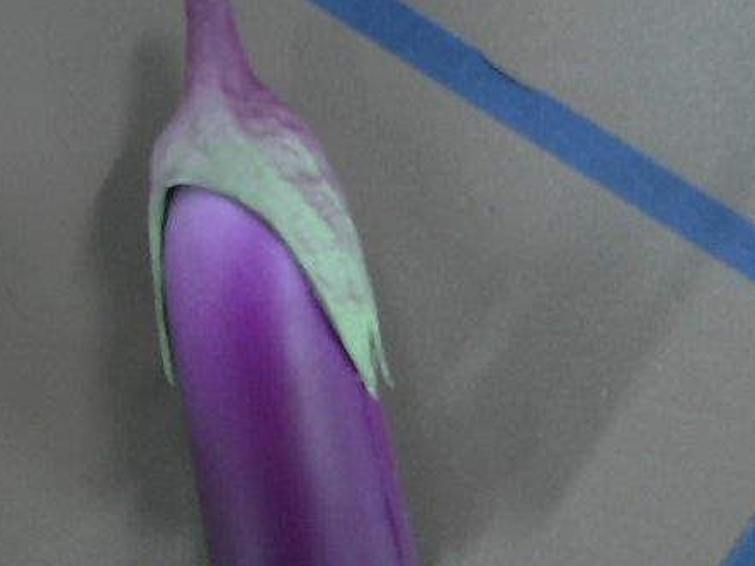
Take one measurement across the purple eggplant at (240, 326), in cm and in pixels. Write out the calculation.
Real span: about 3.9 cm
Opposite edges: (162, 341), (374, 302)
Apparent span = sqrt((374 - 162)^2 + (341 - 302)^2) = 216 px
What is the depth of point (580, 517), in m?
0.162
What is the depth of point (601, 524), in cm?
16.2
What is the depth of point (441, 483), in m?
0.164
